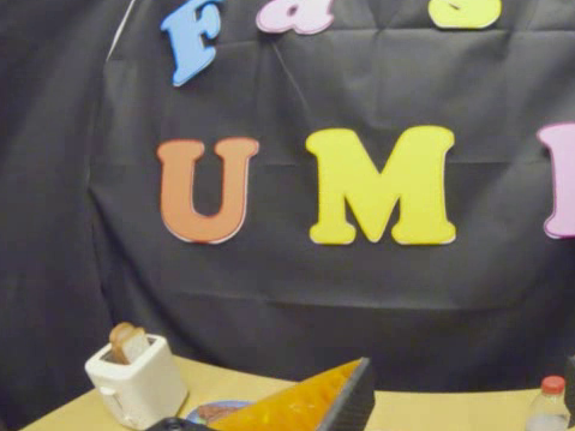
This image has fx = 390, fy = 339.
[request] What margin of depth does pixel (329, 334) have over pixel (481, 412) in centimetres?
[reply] ~30cm
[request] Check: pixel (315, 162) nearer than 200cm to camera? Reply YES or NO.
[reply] YES
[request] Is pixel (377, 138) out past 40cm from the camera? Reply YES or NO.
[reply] YES
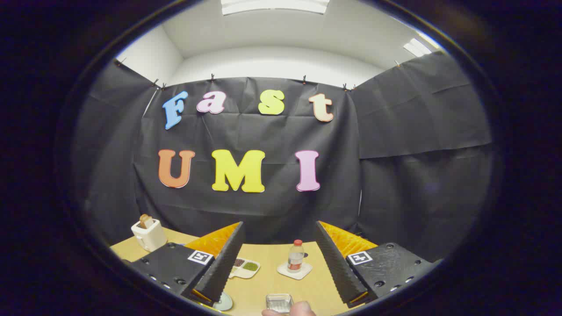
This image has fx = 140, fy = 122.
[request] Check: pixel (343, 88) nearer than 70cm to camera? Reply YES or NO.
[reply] NO
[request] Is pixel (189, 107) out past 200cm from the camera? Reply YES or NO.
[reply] NO
